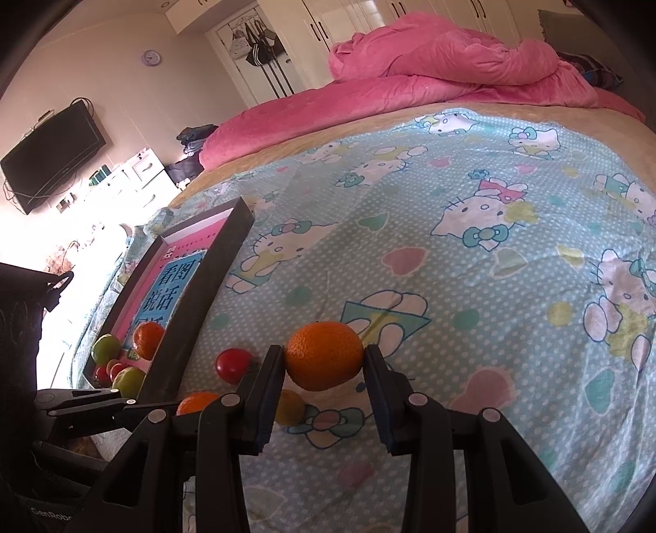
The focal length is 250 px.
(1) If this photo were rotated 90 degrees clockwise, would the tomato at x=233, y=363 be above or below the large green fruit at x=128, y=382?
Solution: Below
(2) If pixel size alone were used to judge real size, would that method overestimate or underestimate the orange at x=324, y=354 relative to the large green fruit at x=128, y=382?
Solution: Overestimate
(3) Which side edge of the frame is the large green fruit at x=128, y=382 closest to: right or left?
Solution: Left
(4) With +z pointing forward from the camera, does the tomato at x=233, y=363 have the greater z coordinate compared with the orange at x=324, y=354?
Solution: Yes
